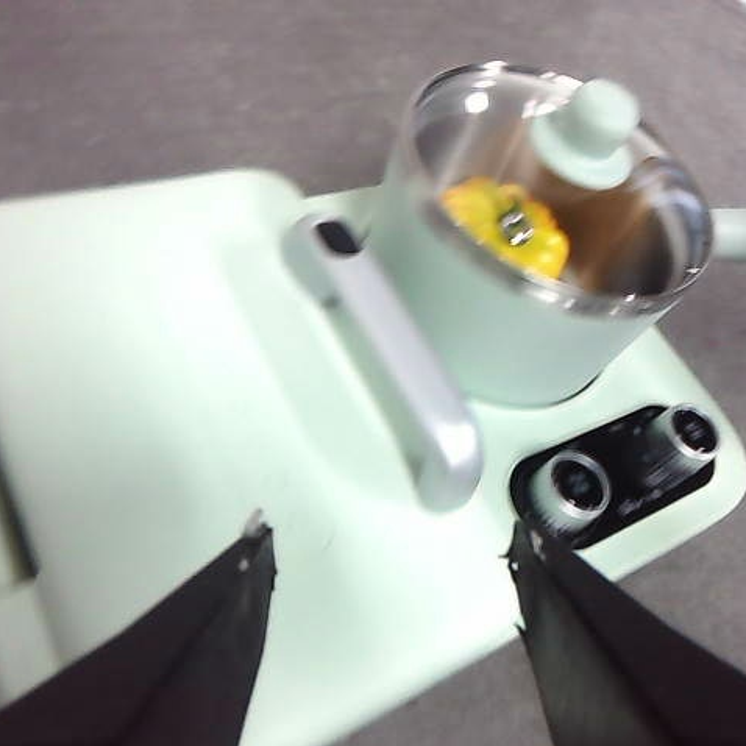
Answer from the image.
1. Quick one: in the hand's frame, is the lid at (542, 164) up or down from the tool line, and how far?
Up: 4.7 cm.
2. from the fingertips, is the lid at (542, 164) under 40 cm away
Yes.
